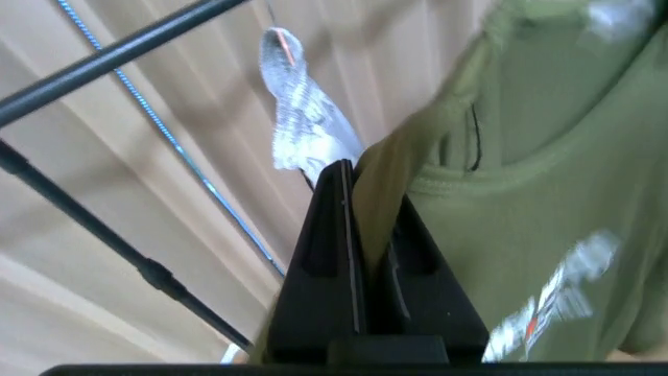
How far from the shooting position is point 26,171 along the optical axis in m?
0.362

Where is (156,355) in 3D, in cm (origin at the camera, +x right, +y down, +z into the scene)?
(-55.3, 52.3, 105.0)

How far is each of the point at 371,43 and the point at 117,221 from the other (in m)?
0.643

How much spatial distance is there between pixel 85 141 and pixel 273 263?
0.597 metres

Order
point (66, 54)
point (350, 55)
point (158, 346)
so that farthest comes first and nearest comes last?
point (158, 346) > point (350, 55) > point (66, 54)

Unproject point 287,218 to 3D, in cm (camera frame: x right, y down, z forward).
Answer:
(-12.5, 8.3, 95.1)

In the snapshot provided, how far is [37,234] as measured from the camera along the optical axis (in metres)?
0.668

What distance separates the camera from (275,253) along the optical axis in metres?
1.001

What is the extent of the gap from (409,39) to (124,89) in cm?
55.2

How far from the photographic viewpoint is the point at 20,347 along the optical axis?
0.803m

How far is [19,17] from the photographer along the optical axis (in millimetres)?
441

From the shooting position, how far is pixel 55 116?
1.799ft

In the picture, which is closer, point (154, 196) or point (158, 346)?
point (154, 196)

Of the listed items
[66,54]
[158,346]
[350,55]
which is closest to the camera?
[66,54]

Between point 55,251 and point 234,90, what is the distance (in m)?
0.512

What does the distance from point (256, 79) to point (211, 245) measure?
45.5cm

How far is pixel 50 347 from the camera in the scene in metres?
0.847

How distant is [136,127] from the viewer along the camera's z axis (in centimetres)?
61.9

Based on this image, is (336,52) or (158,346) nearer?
(336,52)

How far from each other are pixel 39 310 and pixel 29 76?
58.5cm

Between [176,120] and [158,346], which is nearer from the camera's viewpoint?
[176,120]

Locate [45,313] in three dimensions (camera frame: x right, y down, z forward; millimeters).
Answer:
(-675, 294, 786)

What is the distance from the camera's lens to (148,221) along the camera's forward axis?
750 mm
